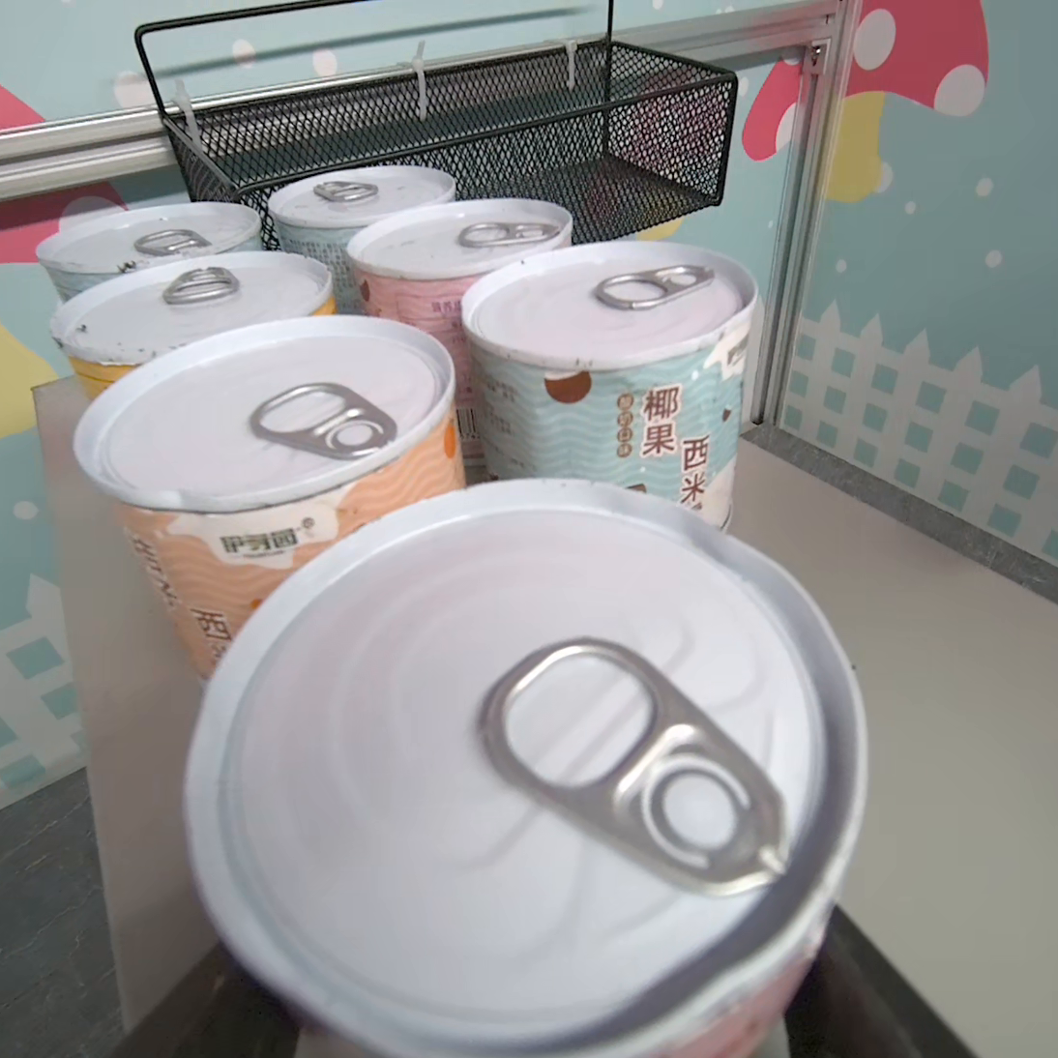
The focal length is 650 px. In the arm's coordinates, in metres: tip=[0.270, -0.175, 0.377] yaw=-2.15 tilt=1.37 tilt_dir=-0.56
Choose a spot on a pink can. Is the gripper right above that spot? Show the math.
Pink can: pixel (521, 765)
Going straight down, the gripper lands at: (532, 934)
Error right in the image ~ 0.002 m
Error up in the image ~ -0.001 m
Image right, in the arm's axes = (cos(yaw), sin(yaw)) = (cos(-2.15), sin(-2.15)) = (-0.547, -0.837)
Image up, in the arm's axes = (-sin(yaw), cos(yaw)) = (0.837, -0.547)
Move = error right * image right + error up * image up = 0.002 * (-0.547, -0.837) + (-0.001) * (0.837, -0.547) = (-0.002, -0.001) m
Goal = tip + move = (0.270, -0.175) + (-0.002, -0.001) = (0.268, -0.176) m
Length of the move = sqrt((-0.002)**2 + (-0.001)**2) = 0.002 m
Lined up (within 0.02 m)? 0.002 < 0.02, so yes
